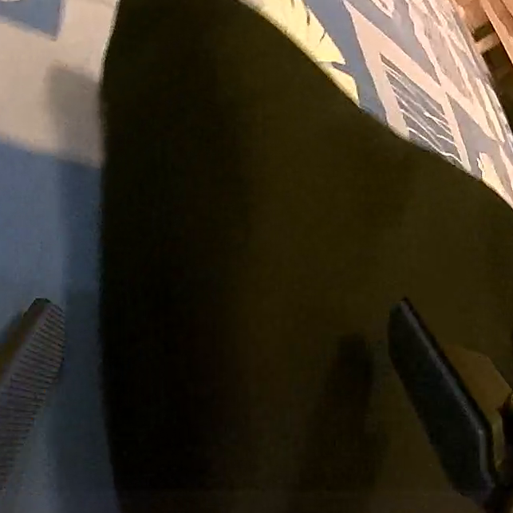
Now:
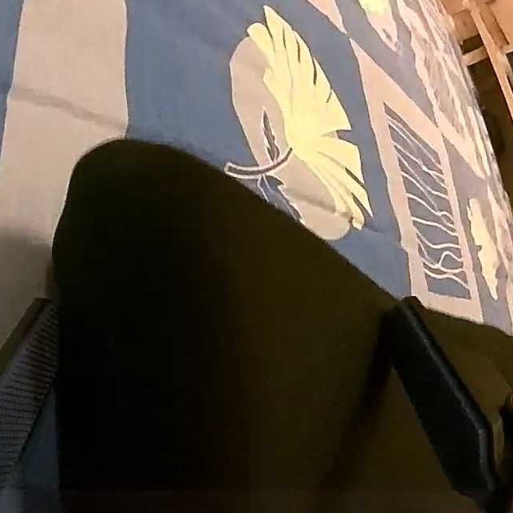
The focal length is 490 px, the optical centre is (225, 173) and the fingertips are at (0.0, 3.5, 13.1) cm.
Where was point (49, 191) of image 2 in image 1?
[95, 49]
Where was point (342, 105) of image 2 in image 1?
[336, 45]
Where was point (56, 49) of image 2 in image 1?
out of view
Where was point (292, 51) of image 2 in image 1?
out of view
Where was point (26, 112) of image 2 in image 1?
[77, 1]
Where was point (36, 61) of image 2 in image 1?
out of view
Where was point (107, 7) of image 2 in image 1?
out of view
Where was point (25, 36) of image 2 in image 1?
out of view
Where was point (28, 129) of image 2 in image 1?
[79, 11]
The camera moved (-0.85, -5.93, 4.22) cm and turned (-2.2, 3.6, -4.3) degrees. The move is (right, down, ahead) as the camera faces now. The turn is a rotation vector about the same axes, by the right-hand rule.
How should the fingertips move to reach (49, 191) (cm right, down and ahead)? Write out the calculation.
Match in image 1: (95, 49)
Lens distortion: small
Corrected for the turn = (95, 49) rotated by (2.2, -3.6, 4.3) degrees = (71, 15)
Shift in y = 15 - 191 = -176 px
Pixels from centre = 15 - 173 = -158 px
Depth = (focal length * move down - pixels from centre * move ahead) / shift = (490 * (-5.93) - (-158) * 4.22) / (-176) = (-2905.7 - (-666.76)) / (-176) = -2238.94 / (-176) = 12.7 cm
Right of the camera ~ -4.8 cm
Down from the camera ~ 0.5 cm
Offset = (right, down, depth) - fingertips = (-4.8, 0.5, 12.7) - (0.0, 3.5, 13.1) = (-4.8, -3.0, -0.4) cm
Would closing now pinch that exact spot? no
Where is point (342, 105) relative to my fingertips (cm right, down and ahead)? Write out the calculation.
Match in image 1: (336, 45)
Lens distortion: small
Corrected for the turn = (336, 45) rotated by (2.2, -3.6, 4.3) degrees = (315, 34)
Shift in y = 34 - 105 = -71 px
Pixels from centre = 34 - 173 = -139 px
Depth = (focal length * move down - pixels from centre * move ahead) / shift = (490 * (-5.93) - (-139) * 4.22) / (-71) = (-2905.7 - (-586.58)) / (-71) = -2319.12 / (-71) = 32.7 cm
Right of the camera ~ 8.1 cm
Down from the camera ~ -4.7 cm
Offset = (right, down, depth) - fingertips = (8.1, -4.7, 32.7) - (0.0, 3.5, 13.1) = (8.1, -8.2, 19.6) cm
Would closing now pinch that exact spot? no
